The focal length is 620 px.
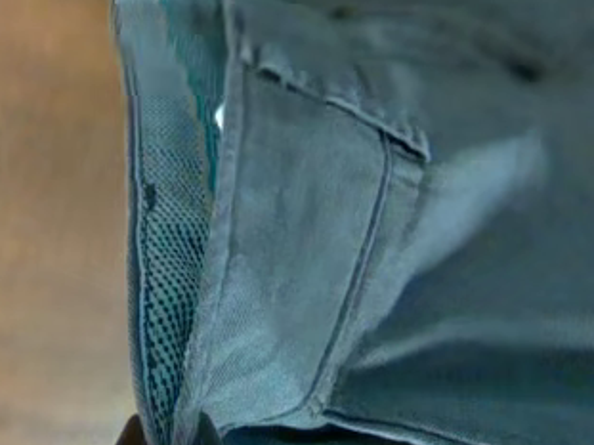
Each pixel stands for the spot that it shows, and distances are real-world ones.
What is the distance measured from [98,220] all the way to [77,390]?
8.5 cm

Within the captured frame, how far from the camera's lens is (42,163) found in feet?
0.872

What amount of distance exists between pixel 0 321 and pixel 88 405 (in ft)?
0.202

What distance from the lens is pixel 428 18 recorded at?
33.4cm

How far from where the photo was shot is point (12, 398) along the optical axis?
277mm

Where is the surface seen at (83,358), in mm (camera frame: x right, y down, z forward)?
(-104, 66, 289)

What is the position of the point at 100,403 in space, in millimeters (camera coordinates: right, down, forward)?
(-97, 91, 296)

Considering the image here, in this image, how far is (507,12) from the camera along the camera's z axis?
1.166 feet

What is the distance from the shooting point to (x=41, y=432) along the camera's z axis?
286mm

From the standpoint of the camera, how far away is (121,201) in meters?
0.285

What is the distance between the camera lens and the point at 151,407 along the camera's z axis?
0.089 m

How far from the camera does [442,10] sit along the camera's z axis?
13.38 inches

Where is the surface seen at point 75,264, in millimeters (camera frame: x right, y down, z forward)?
(-104, 20, 280)

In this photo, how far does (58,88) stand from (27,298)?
9.8 centimetres

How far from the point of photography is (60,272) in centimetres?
27.7
